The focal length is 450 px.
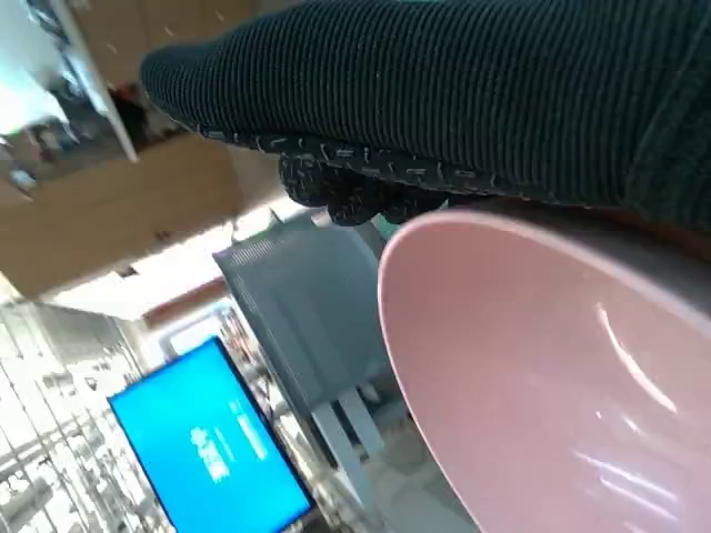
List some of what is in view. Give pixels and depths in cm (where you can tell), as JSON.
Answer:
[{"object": "bright blue screen", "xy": [211, 445]}, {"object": "grey office chair", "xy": [301, 321]}, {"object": "smooth pink bowl", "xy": [533, 366], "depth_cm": 12.7}]

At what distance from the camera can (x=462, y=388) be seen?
5.28 inches

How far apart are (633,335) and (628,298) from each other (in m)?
0.01

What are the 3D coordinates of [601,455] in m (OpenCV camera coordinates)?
(0.069, 0.053, 0.124)

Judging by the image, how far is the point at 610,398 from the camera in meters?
0.12

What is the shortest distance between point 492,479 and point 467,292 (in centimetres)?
6.6

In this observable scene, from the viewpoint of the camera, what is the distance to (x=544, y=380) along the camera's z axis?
0.13 metres

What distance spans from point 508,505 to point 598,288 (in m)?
0.07

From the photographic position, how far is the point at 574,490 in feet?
0.42

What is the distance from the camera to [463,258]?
103 mm

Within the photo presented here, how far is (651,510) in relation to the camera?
115 mm

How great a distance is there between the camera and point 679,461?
0.356 feet

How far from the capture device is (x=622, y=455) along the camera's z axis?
0.12 m

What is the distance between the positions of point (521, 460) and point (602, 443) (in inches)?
0.94

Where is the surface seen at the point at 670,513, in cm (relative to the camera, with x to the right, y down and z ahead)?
(7.9, 6.2, 11.1)
